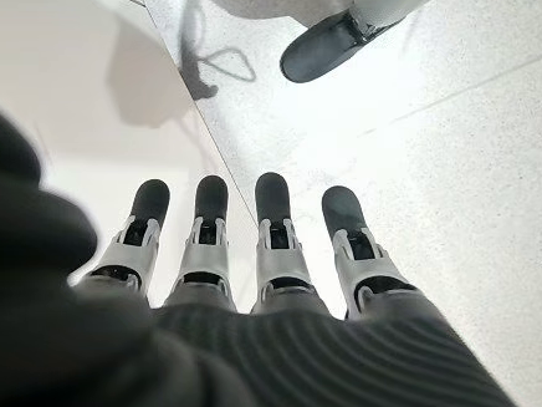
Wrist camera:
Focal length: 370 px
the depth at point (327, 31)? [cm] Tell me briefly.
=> The distance between the lens and point (327, 31) is 52.2 centimeters.
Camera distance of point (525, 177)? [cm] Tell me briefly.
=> Point (525, 177) sits 60.4 centimeters from the camera.
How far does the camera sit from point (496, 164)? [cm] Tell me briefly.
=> The distance from the camera to point (496, 164) is 59.8 centimeters.
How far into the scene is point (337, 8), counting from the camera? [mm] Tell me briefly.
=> Relative to the camera, point (337, 8) sits at a depth of 526 millimeters.
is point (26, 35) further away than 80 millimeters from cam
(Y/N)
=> Y
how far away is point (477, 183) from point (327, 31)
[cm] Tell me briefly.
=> Measured point to point, point (327, 31) and point (477, 183) are 31.5 centimeters apart.
